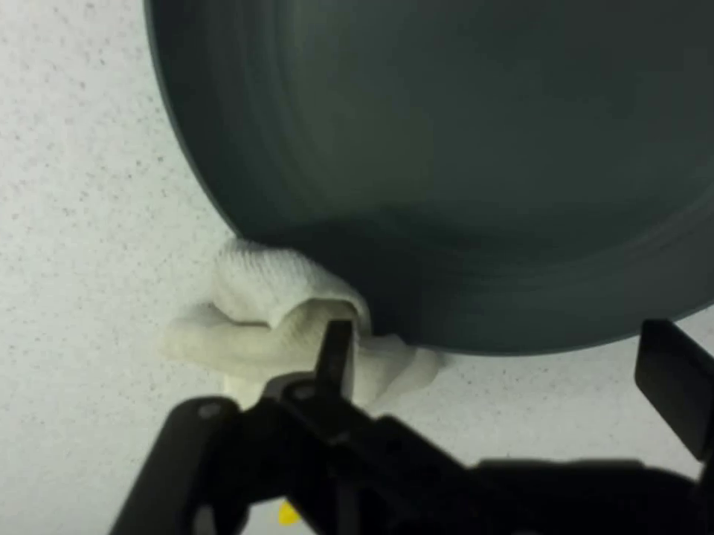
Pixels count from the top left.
**I need to know: is the point at (449, 204) nearer the camera than the point at (420, 397) is? Write 1 for yes and 0 for no.**
1

**The point at (690, 334) and the point at (322, 292): distance? Roughly is fine.**
0.21 metres

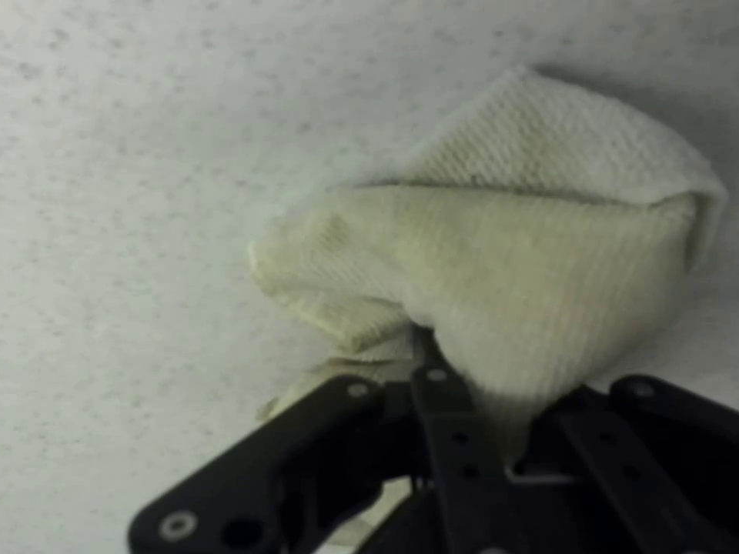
**I need to know: is the point at (279, 366) nearer the camera than the point at (313, 394) is? Write 1 for yes and 0 for no.**
0

**The point at (279, 366) and the point at (313, 394): distance? Roughly is fine.**
0.08 metres

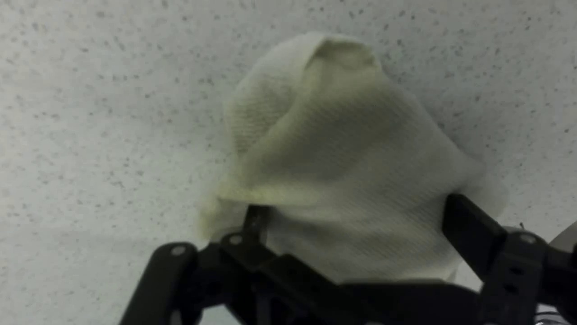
**I need to know: is the point at (380, 21) nearer the camera than the point at (370, 206) is? Write 1 for yes and 0 for no.**
1

**The point at (380, 21) and the point at (392, 64): distance? Roughly is fine.**
0.02 metres

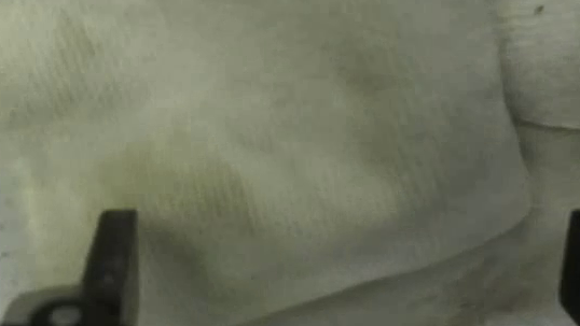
**The point at (451, 207) and the point at (69, 207): distance? Roughly is fine.**
0.09 metres

